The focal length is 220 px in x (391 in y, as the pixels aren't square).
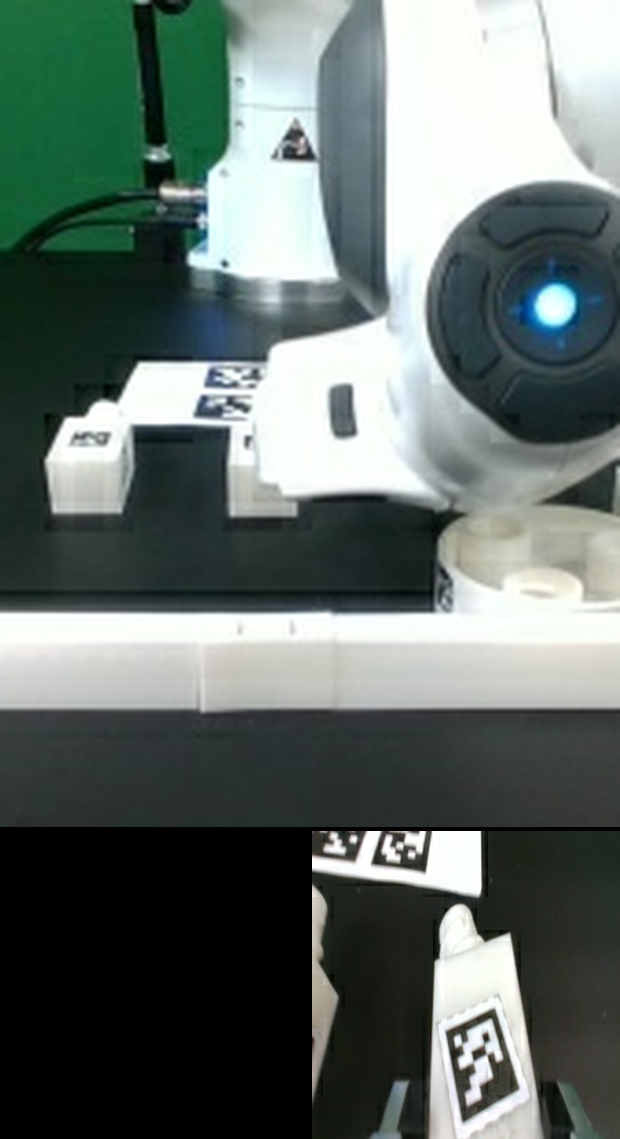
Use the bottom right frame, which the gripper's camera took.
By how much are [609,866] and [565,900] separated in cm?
7.2

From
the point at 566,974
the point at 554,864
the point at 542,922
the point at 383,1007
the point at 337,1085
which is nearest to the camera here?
the point at 337,1085

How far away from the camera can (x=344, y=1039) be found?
12.7 cm

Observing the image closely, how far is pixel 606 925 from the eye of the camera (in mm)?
189

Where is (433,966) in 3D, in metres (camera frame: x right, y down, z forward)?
(-0.025, -0.006, 0.154)

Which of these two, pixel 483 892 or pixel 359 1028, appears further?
pixel 483 892

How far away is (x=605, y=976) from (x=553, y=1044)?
0.204ft

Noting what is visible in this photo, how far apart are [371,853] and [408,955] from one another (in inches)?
3.25

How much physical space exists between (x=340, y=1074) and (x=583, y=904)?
0.203 meters

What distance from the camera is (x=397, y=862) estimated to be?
0.644 ft

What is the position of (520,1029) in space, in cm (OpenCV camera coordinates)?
(1.9, 1.0, 8.0)

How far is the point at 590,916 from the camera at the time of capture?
0.628ft

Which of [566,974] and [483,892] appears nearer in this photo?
[566,974]

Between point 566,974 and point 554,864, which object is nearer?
point 566,974

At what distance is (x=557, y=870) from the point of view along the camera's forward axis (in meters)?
0.215

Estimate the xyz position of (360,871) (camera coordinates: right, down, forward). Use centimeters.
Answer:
(-9.2, -5.4, 18.7)

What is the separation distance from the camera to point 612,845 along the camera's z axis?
0.246m

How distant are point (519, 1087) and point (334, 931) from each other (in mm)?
145

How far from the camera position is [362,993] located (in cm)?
14.0

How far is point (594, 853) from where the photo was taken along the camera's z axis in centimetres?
23.4

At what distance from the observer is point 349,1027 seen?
13.1 cm

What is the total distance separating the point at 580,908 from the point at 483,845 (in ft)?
0.321

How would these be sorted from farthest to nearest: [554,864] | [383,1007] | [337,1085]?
[554,864] → [383,1007] → [337,1085]
